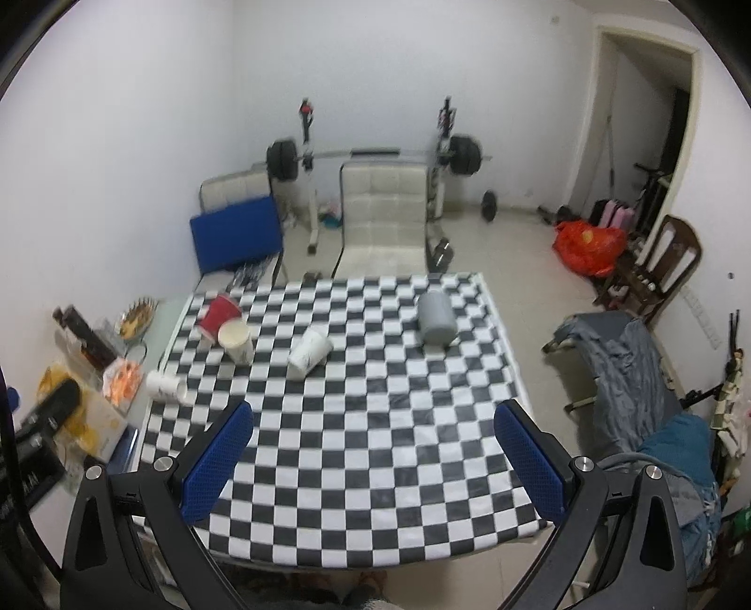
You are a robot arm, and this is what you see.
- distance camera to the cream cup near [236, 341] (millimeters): 574
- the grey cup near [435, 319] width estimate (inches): 3.3
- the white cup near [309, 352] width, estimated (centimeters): 6.4
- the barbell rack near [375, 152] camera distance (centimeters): 179.1
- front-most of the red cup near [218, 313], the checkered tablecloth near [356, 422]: checkered tablecloth
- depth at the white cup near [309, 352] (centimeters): 58.6
